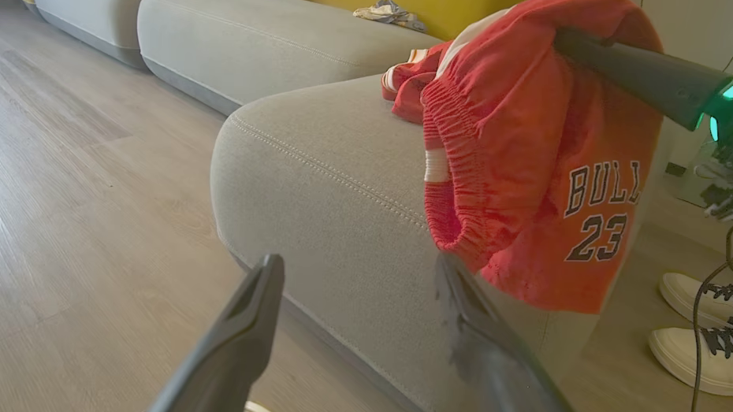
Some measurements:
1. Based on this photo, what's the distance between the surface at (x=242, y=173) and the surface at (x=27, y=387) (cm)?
42.8
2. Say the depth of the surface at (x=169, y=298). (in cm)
68.8
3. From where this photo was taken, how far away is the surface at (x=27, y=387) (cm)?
51.9
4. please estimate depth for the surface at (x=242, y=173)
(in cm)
55.6
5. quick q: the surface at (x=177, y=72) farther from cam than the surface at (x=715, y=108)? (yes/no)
Yes
